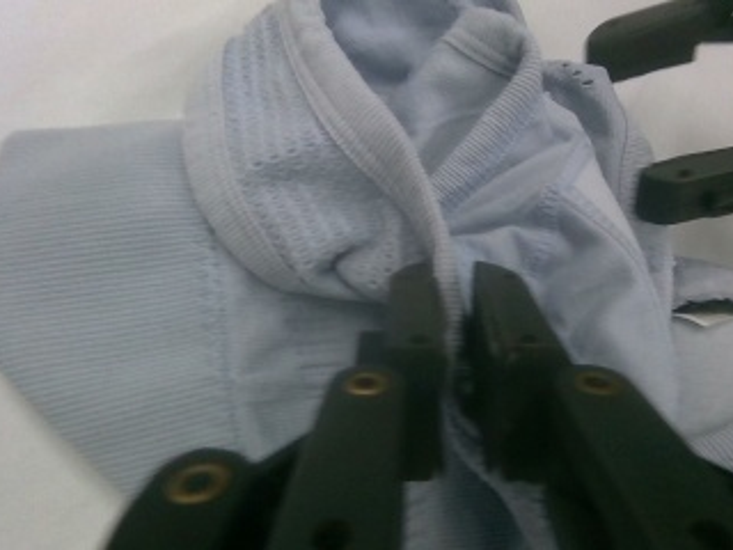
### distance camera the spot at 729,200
5.5 inches.

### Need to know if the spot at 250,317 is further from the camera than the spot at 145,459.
Yes.

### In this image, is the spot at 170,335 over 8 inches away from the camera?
No.

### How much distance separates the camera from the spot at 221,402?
4.5 inches.

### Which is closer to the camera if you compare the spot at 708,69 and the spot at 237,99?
The spot at 237,99.

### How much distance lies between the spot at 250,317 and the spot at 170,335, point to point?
0.7 inches.

